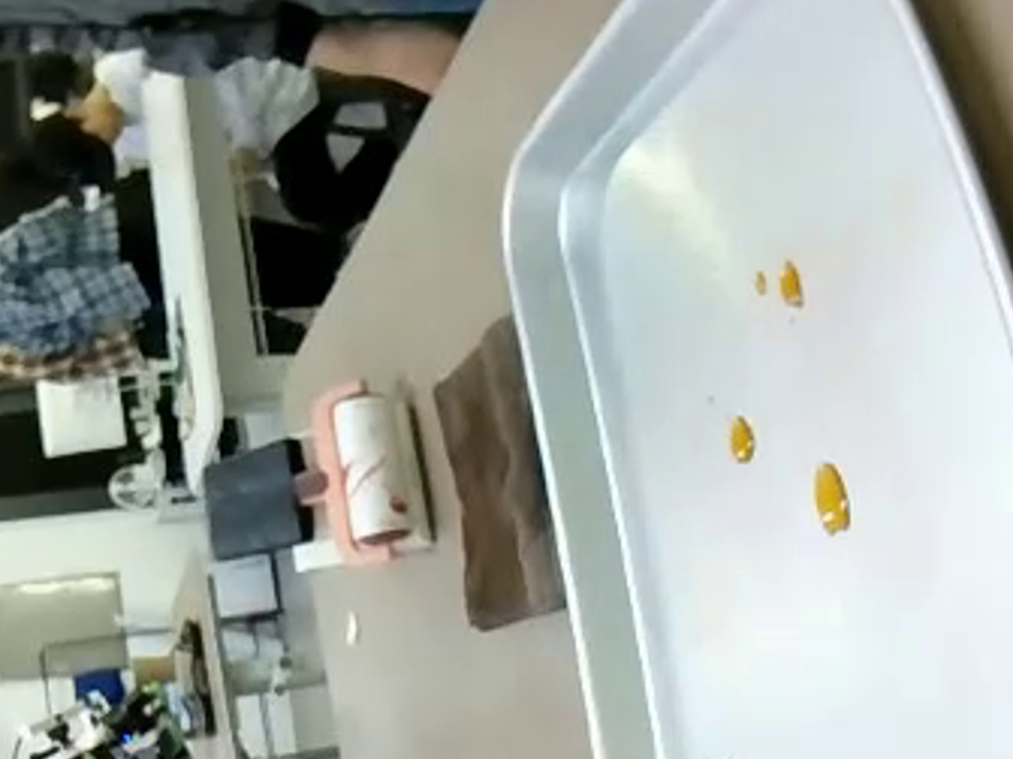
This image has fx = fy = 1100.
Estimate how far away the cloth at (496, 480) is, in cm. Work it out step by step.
Physical size ≈ 16.4 cm
Edge pixels: (476, 349), (519, 619)
Size in the image = √((519 − 476)² + (619 − 349)²) = 273 px
Depth = focal length × physical size / size in the image = 1100 × 16.4 / 273 = 66.1 cm
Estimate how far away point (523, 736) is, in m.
0.68
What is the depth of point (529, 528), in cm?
59.4
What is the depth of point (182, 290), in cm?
227.5
